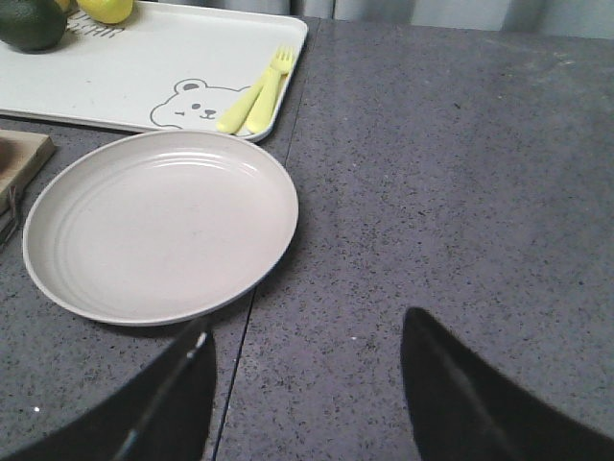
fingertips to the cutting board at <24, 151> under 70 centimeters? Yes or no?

yes

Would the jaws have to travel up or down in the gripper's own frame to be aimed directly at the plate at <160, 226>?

down

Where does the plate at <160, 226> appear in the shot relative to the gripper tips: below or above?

above

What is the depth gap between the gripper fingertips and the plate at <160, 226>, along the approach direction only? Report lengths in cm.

about 25.7 centimeters

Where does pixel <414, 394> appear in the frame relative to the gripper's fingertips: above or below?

below

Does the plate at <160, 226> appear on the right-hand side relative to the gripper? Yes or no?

no

